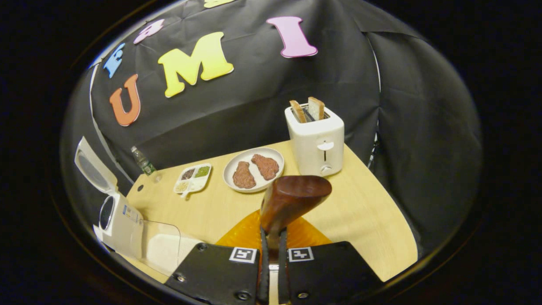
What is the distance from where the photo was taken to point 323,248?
60 mm

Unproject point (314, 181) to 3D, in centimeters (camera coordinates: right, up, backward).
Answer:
(2.3, -1.7, -6.9)

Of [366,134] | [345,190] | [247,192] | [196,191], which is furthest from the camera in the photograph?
[366,134]

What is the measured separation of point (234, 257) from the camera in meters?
0.054

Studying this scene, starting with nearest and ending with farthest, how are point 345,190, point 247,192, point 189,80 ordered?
point 345,190 < point 247,192 < point 189,80

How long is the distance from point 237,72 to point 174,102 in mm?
346

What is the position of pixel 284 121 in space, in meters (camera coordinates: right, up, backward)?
(0.067, 0.167, -0.665)

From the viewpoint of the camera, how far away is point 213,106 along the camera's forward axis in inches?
22.84

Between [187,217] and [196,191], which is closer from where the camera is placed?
[187,217]

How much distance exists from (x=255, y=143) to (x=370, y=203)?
1.901ft

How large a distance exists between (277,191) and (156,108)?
0.801 meters

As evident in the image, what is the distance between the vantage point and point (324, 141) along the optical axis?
11.78 inches

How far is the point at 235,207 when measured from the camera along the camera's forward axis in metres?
0.353

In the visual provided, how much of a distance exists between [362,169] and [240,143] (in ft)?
1.810

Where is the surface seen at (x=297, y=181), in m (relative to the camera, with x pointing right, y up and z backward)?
(0.013, -0.017, -0.070)

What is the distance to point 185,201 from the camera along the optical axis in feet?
1.314

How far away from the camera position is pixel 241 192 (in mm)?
400

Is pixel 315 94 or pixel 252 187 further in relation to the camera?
pixel 315 94

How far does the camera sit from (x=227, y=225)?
305 mm

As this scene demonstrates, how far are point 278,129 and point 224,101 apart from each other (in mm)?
302

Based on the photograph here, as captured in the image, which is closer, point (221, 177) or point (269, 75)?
point (221, 177)

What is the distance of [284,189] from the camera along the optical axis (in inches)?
2.56
